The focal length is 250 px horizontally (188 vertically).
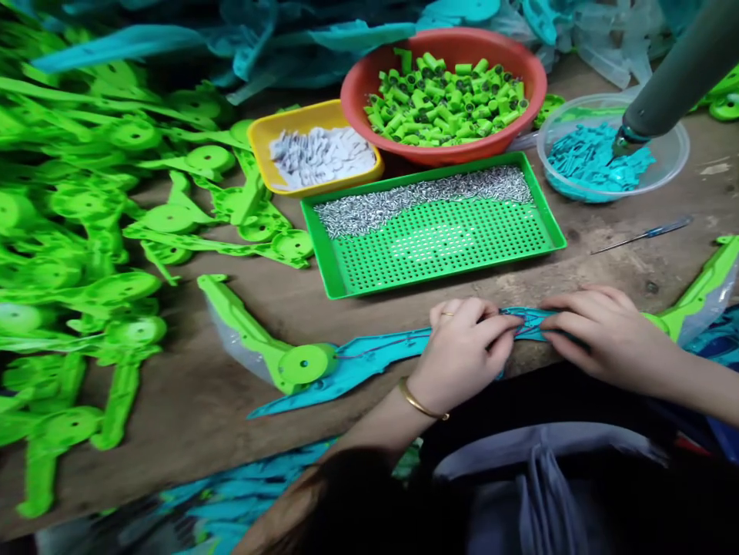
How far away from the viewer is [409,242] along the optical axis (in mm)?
286

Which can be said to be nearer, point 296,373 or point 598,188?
point 598,188

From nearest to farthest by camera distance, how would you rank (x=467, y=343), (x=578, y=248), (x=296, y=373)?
(x=467, y=343), (x=578, y=248), (x=296, y=373)

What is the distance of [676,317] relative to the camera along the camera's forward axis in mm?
140

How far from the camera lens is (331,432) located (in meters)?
0.307

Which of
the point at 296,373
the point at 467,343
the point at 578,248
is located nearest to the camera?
the point at 467,343

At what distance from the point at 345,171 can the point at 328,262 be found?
135mm

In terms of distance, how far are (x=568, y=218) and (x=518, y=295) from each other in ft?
0.434

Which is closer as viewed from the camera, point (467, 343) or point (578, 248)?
point (467, 343)

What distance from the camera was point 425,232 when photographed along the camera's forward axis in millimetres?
279

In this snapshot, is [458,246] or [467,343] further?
[458,246]

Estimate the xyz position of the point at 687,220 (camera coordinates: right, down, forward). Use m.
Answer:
(0.322, -0.084, 0.153)

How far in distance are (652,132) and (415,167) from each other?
0.233 meters

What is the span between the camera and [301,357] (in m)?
0.300

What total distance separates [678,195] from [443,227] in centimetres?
27.9

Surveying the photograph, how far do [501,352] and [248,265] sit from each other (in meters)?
0.317

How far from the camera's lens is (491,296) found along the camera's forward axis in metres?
0.245

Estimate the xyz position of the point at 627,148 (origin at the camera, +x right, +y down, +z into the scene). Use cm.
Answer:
(18.1, -13.2, 12.6)

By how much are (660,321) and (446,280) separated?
0.226 m

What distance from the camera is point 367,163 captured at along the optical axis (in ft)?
0.995

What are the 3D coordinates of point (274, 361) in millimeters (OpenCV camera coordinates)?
(-83, 109, 311)

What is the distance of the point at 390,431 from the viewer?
212 millimetres

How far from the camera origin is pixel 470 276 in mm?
261
